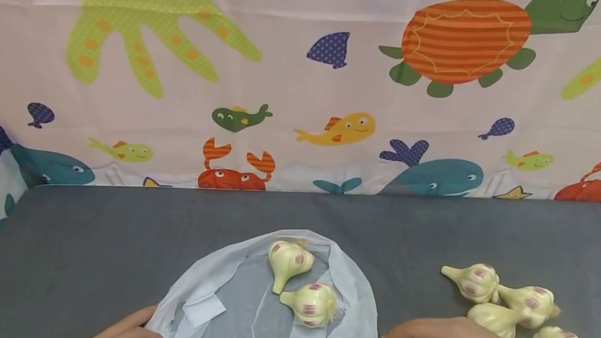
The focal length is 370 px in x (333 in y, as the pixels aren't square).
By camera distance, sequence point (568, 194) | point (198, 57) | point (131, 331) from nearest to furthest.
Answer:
point (131, 331), point (198, 57), point (568, 194)

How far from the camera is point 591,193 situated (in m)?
0.61

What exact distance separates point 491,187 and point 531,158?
8.3cm

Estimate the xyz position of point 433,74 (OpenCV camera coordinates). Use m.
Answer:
(0.165, -0.129, 0.457)

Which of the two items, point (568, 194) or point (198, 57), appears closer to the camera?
point (198, 57)

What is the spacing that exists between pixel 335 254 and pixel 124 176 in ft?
1.23

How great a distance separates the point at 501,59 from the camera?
1.442ft

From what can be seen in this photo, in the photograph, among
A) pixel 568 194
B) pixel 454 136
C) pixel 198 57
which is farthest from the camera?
pixel 568 194

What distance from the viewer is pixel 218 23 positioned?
0.43 m

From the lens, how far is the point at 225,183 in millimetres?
630

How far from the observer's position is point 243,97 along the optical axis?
1.654 ft

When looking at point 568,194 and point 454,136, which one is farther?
point 568,194

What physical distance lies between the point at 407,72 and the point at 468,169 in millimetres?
226

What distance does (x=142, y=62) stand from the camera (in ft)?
1.55

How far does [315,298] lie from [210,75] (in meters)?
0.33

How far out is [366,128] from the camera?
52.5 centimetres

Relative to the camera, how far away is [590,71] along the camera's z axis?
445 mm

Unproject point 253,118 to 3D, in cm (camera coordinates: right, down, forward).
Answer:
(-6.2, -7.6, 52.4)

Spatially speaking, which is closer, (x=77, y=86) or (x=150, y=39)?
(x=150, y=39)

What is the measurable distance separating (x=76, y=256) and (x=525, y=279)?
2.168 feet

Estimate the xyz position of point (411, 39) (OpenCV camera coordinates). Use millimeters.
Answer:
(128, -163, 430)

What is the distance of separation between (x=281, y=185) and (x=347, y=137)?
15.5 cm

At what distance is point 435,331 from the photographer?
1.105ft
